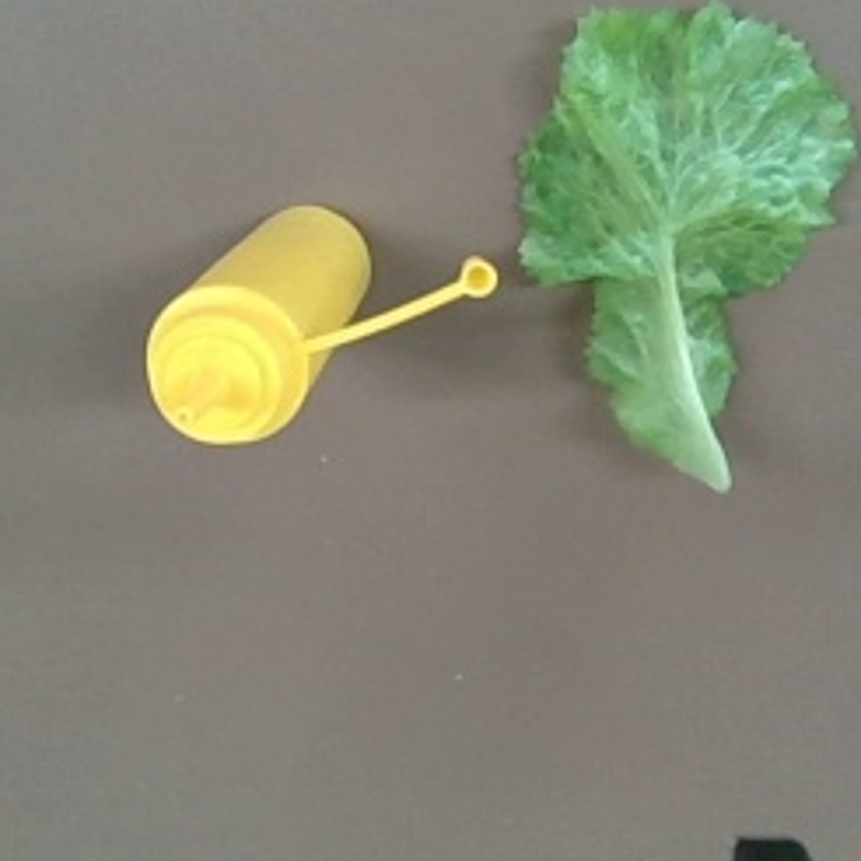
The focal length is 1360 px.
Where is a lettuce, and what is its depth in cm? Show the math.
Position in the image: (687, 159)
Endpoints: (600, 384), (743, 19)
Size in pixels = sqrt((743 - 600)^2 + (384 - 19)^2) = 392 px
Actual size: about 13.9 cm
Distance = focal length * actual size / size in pixels = 1360 * 13.9 / 392 = 48.2 cm
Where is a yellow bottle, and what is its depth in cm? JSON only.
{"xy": [236, 351], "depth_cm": 37.2}
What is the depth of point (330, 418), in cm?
53.7
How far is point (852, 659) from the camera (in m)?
0.549
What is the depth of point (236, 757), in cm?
58.7
